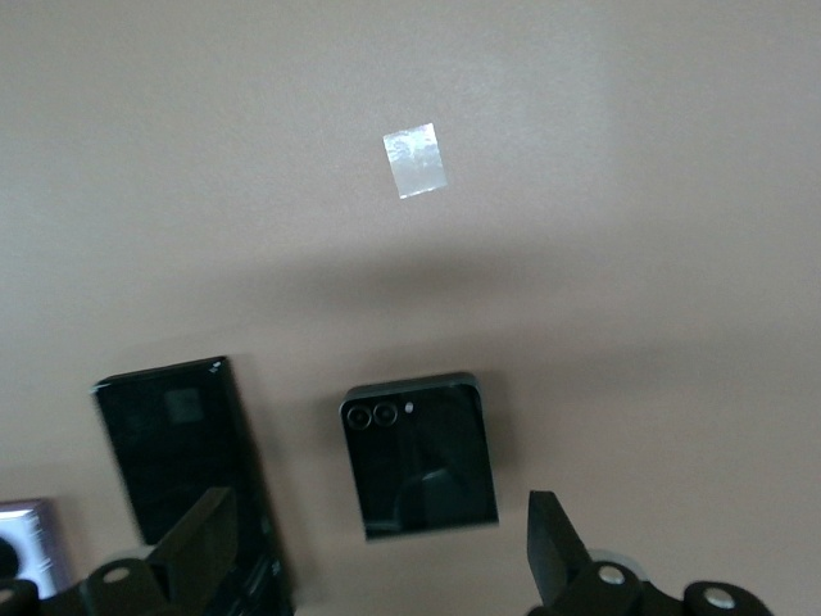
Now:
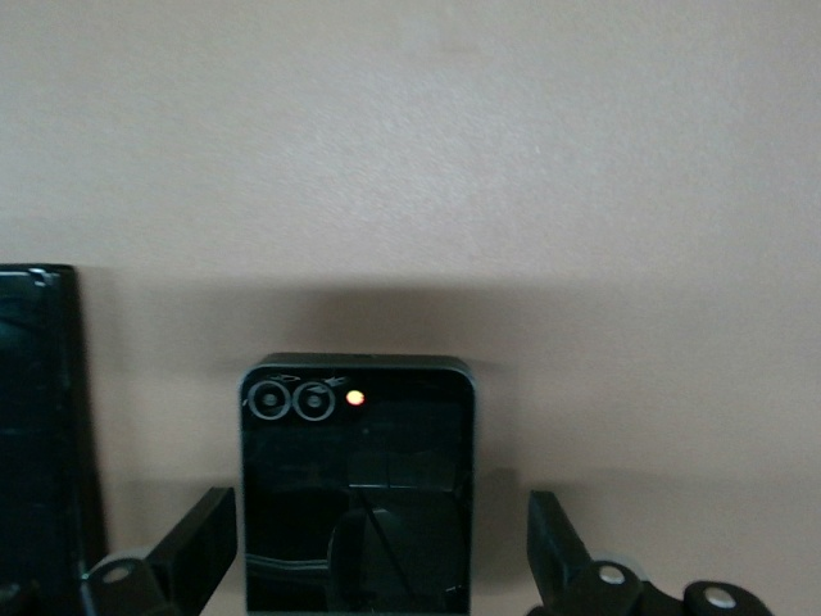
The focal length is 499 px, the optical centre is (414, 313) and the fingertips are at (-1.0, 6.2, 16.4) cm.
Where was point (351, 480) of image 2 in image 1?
[414, 458]
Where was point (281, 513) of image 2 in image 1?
[379, 478]
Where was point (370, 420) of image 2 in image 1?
[419, 421]
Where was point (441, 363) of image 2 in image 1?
[458, 377]
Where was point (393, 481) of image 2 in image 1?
[438, 456]
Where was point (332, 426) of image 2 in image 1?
[398, 428]
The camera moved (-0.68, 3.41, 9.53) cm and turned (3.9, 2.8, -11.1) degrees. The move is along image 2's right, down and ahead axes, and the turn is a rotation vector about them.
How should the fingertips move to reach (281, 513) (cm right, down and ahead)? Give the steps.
In image 1: (379, 478)
Lens distortion: small
Corrected for the turn = (379, 478) rotated by (-3.9, -2.8, 11.1) degrees = (318, 505)
Parallax in x = 318 - 281 = 37 px
Pixels from centre = 318 - 414 = -96 px
Depth = (focal length * move right - pixels from centre * move ahead) / parallax = (499 * (-0.68) - (-96) * 9.53) / 37 = (-339.32 - (-914.88)) / 37 = 575.56 / 37 = 15.6 cm
Right of the camera = (x - centre x) * depth / focal length = (281 - 414) * 15.6 / 499 = -4.2 cm
Down from the camera = (y - centre y) * depth / focal length = (513 - 313) * 15.6 / 499 = 6.3 cm
From the fingertips = (right, down, depth) - fingertips = (-4.2, 6.3, 15.6) - (-1.0, 6.2, 16.4) = (-3.2, 0.1, -0.8) cm
Between the fingers? maybe
